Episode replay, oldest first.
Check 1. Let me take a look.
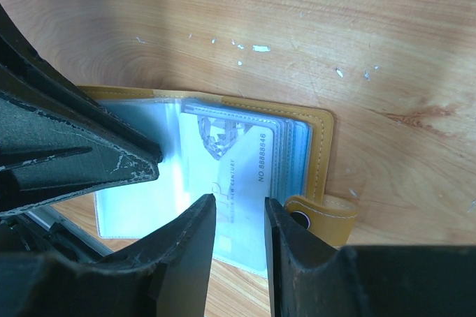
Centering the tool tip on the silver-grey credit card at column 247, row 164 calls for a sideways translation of 0.4 centimeters to the right.
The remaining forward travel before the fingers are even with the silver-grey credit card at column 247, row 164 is 1.4 centimeters.
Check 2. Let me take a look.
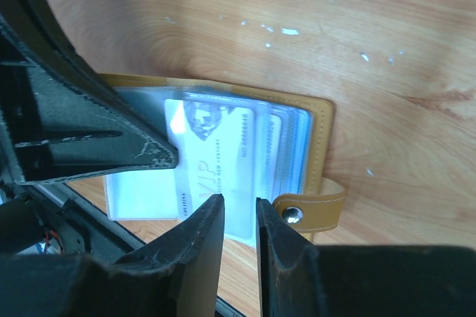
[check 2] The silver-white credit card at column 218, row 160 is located 3.6 centimeters from the end effector's fingertips.
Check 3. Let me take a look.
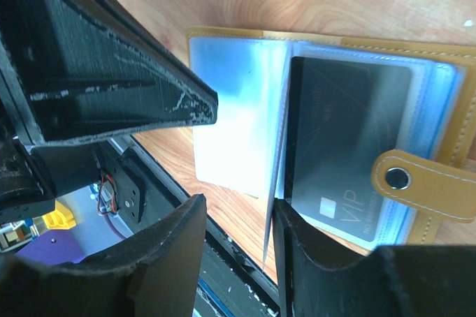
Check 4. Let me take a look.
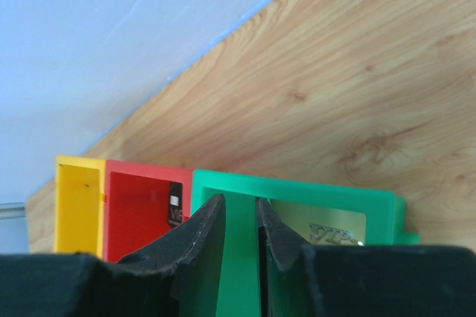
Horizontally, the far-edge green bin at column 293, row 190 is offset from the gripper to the right.
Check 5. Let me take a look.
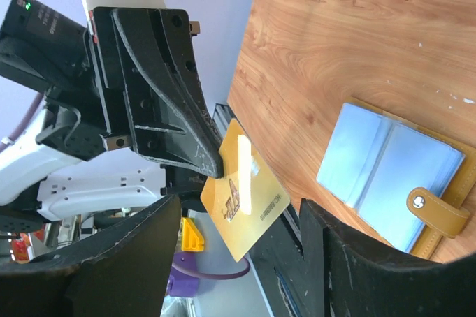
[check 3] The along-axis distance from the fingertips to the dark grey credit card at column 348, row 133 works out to 1.8 centimeters.
